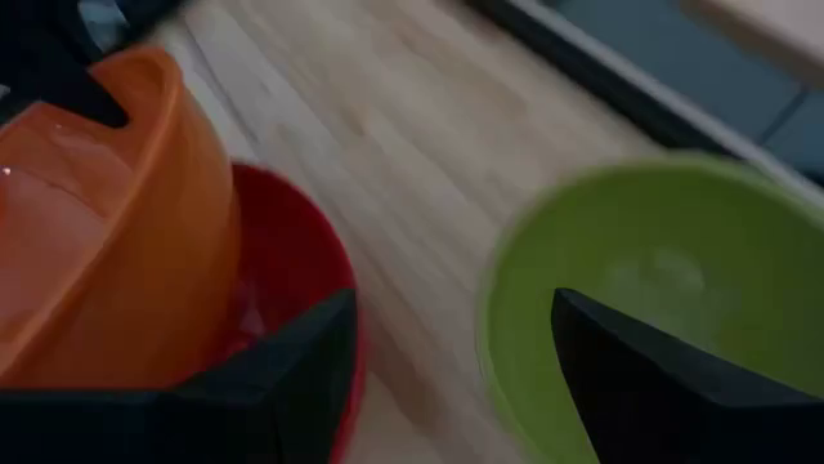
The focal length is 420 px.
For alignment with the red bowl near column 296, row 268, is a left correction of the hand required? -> yes
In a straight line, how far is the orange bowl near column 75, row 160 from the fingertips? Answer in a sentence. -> The separation between the fingertips and the orange bowl near column 75, row 160 measures 26 centimetres.
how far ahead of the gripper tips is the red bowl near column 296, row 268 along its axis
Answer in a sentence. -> Counting only the direction the gripper points, the red bowl near column 296, row 268 is ahead of the jaw tips by 17 centimetres.
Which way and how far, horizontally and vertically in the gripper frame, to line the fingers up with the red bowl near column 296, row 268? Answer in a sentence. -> Aligning the claw with the red bowl near column 296, row 268 in the tool frame takes 9 centimetres to the left and 7 centimetres down.
